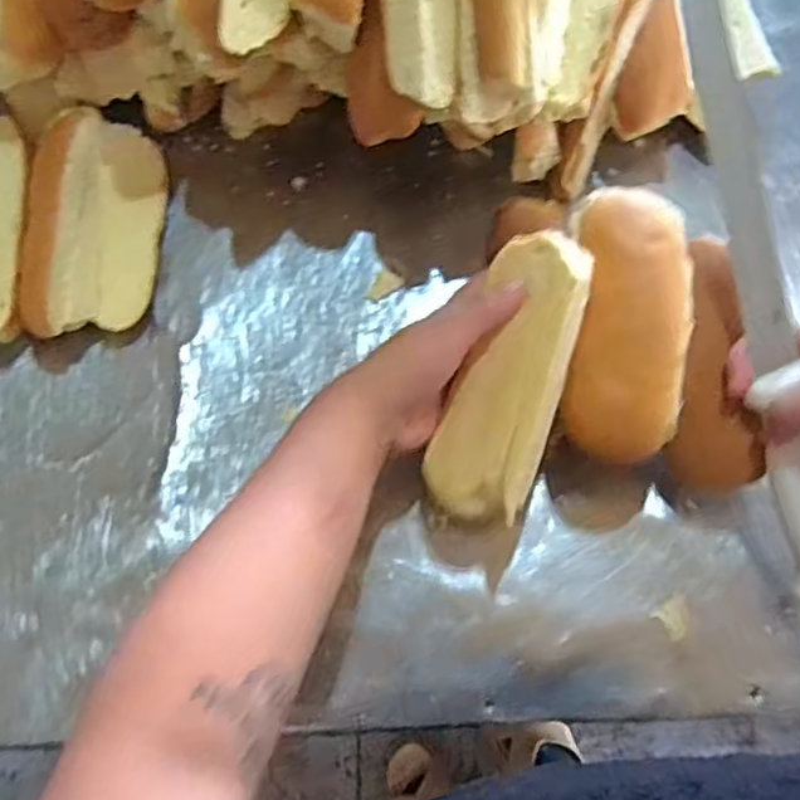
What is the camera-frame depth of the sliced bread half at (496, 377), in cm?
43.6
